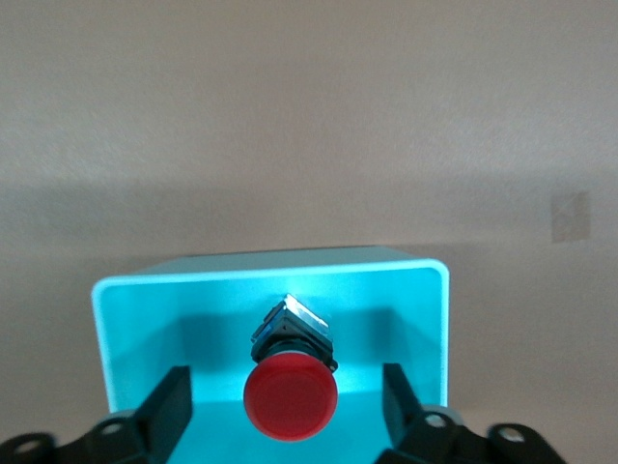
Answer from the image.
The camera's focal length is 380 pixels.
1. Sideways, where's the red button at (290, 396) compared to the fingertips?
Right 0.002 metres
